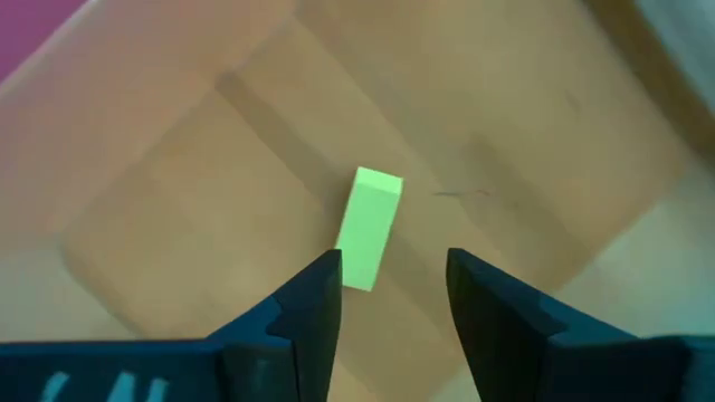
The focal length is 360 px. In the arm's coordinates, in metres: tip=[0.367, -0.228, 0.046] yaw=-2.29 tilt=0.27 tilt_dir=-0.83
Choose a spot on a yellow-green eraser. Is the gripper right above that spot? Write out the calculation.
Yellow-green eraser: pixel (375, 191)
Spot straight below the gripper: (387, 237)
Offset right in the picture ≈ -0.005 m
Offset up in the picture ≈ 0.019 m
Picture right, in the arm's axes = (cos(yaw), sin(yaw)) = (cos(-2.29), sin(-2.29)) = (-0.659, -0.752)
Picture up, in the arm's axes = (-sin(yaw), cos(yaw)) = (0.752, -0.659)
Move = offset right · picture right + offset up · picture up = -0.005 · (-0.659, -0.752) + 0.019 · (0.752, -0.659) = (0.018, -0.009) m
Target = tip + move = (0.367, -0.228) + (0.018, -0.009) = (0.385, -0.237) m
Distance to move = √(0.018² + (-0.009)²) = 0.02012 m
Lined up (within 0.02 m)? 0.02012 ≥ 0.02, so no
